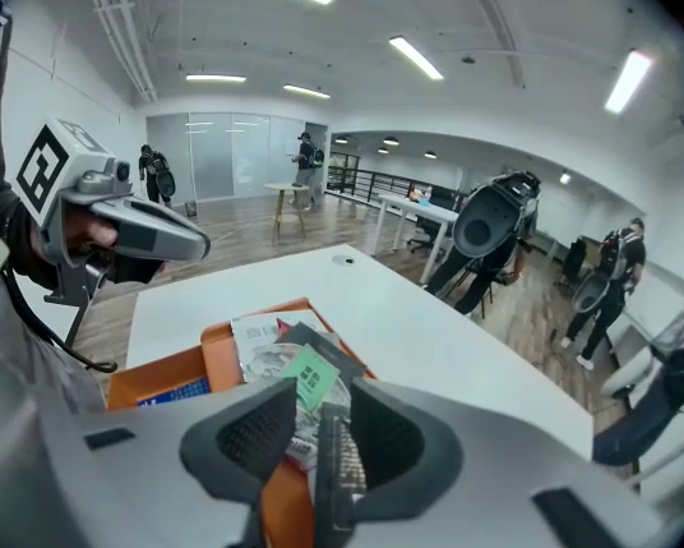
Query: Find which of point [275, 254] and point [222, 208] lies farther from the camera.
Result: point [222, 208]
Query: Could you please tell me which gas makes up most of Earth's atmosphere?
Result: Nitrogen
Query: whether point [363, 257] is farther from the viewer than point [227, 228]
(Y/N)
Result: N
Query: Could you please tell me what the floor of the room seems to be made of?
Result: The floor seems to be made of wood or wood-look planks.
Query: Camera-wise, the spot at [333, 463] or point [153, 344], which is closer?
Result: spot at [333, 463]
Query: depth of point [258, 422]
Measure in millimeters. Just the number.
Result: 67
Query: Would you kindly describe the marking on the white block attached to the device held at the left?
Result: A black-and-white square marker pattern
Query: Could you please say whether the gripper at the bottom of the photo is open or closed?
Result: The gripper is open, with a gap between its two dark fingers.
